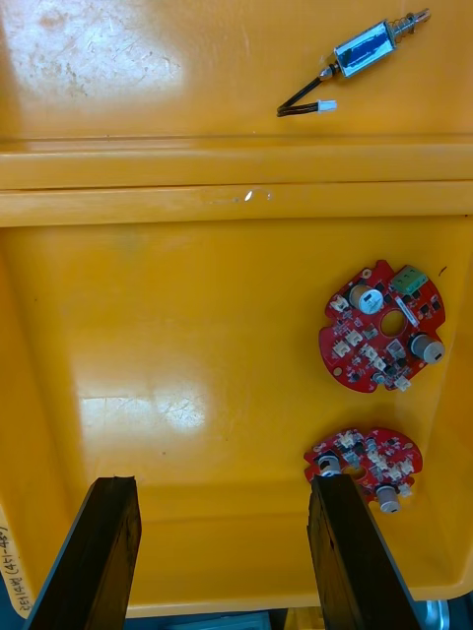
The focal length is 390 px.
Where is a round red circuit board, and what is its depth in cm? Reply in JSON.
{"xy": [355, 348], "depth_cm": 26.1}
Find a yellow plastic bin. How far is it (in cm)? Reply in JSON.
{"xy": [167, 274], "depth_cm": 24.8}
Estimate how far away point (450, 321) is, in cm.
27.2
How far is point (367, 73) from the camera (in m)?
0.210
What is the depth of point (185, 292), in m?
0.254
